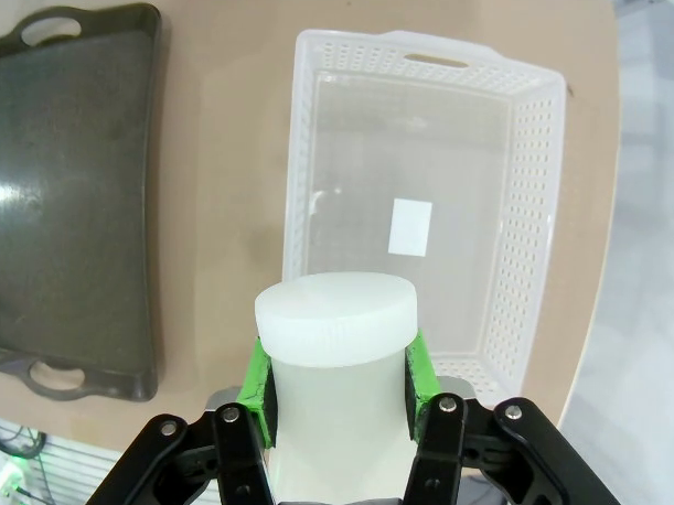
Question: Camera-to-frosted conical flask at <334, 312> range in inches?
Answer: 4.9 inches.

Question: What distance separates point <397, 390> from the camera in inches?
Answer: 5.2 inches.

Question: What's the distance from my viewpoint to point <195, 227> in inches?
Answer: 14.0 inches.

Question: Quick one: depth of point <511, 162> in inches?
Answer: 13.8 inches.

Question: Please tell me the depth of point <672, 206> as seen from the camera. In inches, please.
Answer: 30.4 inches.

